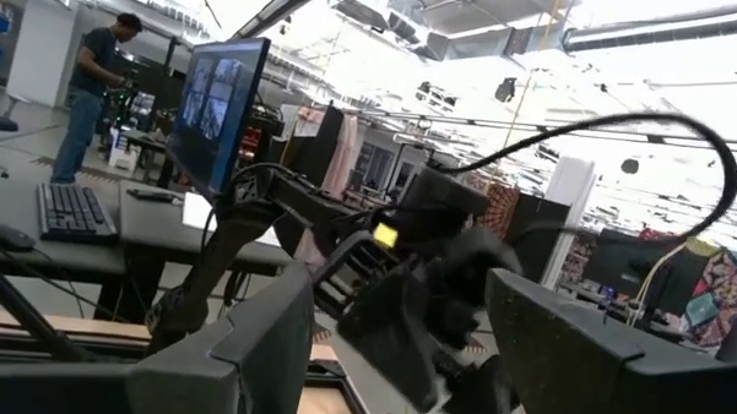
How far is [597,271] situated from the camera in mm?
3059

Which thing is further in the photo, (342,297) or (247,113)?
(247,113)

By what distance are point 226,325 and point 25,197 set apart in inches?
54.80

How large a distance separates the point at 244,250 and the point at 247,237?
0.559 meters

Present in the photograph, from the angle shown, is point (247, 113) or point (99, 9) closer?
point (247, 113)

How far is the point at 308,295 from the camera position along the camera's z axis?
0.104 m

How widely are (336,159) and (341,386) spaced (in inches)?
136.34

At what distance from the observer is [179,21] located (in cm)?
496.1

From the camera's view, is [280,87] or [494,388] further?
[280,87]

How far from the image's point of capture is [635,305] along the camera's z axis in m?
2.649

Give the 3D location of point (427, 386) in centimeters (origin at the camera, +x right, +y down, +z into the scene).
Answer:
(3.0, 9.3, 20.2)

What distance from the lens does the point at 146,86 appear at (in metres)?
4.506

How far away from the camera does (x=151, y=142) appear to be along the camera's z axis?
3.341m

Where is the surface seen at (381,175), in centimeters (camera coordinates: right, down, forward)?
(19.4, -44.8, 573.5)

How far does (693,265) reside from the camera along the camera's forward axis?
105.16 inches

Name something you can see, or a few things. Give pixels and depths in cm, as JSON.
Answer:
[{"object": "person", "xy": [97, 82], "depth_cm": 364.2}, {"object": "keyboard", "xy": [74, 211], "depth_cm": 106.5}]

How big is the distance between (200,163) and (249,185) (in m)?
0.634

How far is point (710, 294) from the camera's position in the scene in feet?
11.669
